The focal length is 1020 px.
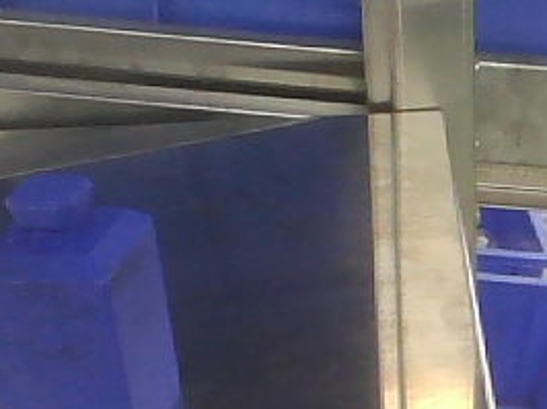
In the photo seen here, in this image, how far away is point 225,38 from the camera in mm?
634

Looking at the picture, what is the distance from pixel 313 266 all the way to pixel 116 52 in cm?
27.1

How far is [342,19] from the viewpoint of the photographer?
0.640 metres

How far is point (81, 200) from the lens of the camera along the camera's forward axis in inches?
11.94

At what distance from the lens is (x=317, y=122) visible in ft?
1.991

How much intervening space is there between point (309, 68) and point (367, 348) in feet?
0.981

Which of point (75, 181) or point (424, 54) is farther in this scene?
point (424, 54)

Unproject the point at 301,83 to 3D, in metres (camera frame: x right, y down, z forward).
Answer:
(0.017, -0.075, 0.630)

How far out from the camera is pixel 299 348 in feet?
1.176

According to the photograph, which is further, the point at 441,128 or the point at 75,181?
the point at 441,128

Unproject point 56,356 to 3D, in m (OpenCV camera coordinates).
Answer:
(-0.063, 0.044, 0.301)

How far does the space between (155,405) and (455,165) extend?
31.9cm

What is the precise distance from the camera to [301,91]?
0.631 meters

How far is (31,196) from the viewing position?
30.3 cm

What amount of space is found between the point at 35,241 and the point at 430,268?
0.567 ft

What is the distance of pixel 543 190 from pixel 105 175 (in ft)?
0.948

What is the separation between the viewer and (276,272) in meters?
0.420

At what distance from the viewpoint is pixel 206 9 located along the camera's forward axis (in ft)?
2.130

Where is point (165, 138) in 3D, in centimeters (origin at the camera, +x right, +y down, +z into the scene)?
(-6.3, -3.8, 60.5)

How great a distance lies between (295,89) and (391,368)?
311 millimetres
